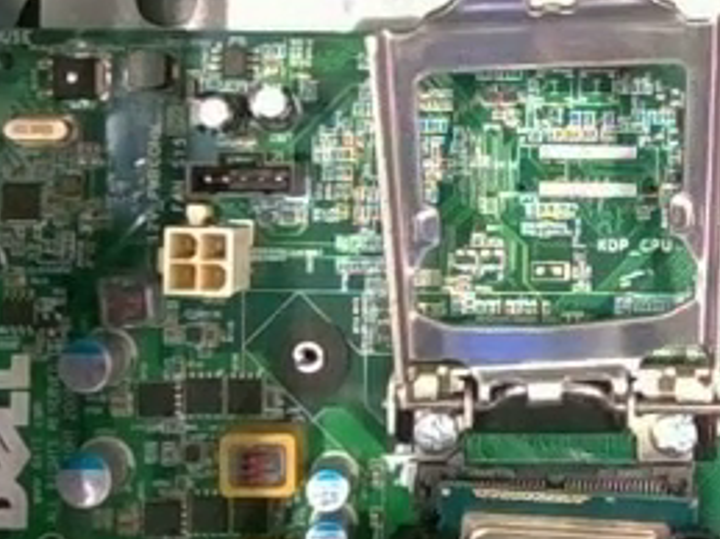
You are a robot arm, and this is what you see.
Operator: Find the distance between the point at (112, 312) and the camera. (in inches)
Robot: Approximately 6.7 in
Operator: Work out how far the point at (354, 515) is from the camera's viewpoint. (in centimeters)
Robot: Approximately 17.4 cm
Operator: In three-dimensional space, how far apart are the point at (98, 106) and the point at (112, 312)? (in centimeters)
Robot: Approximately 3.2 cm
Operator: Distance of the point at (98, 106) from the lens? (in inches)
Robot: Approximately 6.8 in
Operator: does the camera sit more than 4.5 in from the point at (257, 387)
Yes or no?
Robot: Yes
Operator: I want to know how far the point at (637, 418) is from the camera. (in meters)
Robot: Approximately 0.166 m
